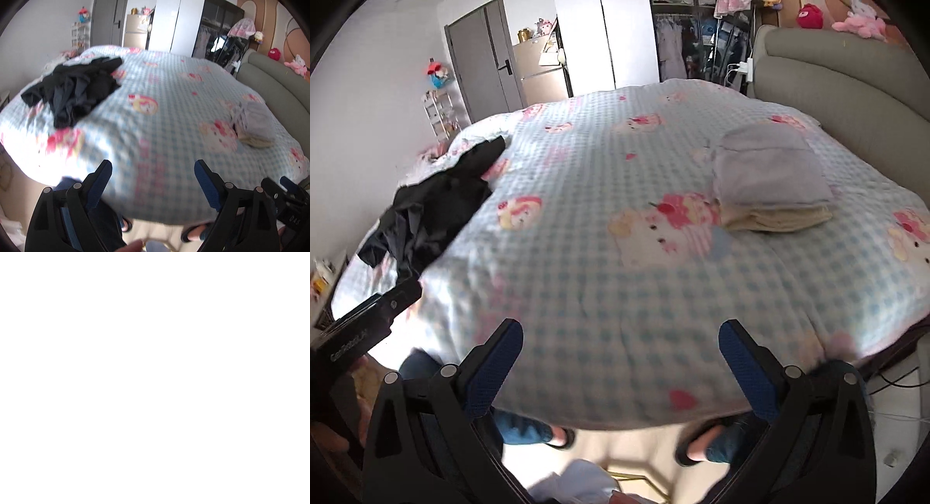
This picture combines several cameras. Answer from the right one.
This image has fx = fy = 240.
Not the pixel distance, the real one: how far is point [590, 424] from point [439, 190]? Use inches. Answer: 23.1 inches
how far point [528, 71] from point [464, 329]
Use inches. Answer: 95.8 inches
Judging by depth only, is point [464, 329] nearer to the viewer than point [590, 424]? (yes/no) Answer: no
